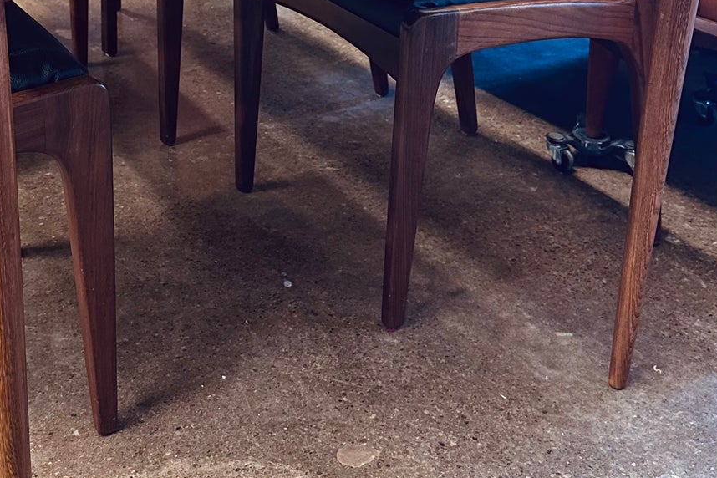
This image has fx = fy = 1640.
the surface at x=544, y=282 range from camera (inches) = 87.1
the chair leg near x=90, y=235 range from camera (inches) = 68.7
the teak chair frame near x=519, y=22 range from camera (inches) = 77.3
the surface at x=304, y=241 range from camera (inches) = 90.9
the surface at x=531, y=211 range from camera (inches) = 94.7
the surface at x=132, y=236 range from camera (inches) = 91.2
